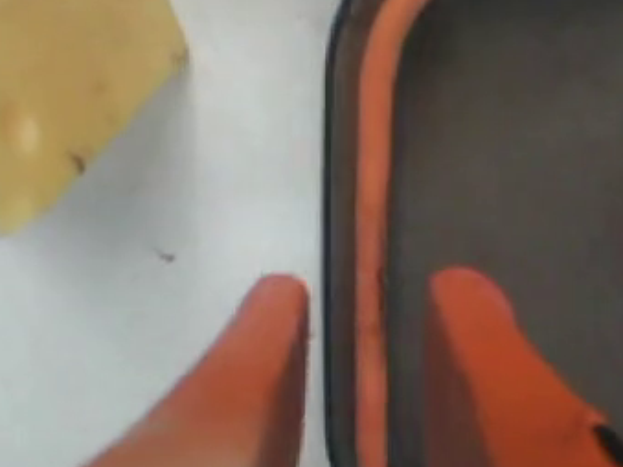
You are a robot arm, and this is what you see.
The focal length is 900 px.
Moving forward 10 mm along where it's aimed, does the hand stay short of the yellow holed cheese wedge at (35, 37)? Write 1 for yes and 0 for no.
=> 1
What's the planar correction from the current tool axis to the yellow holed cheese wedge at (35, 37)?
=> 4.8 cm left, 3.5 cm up
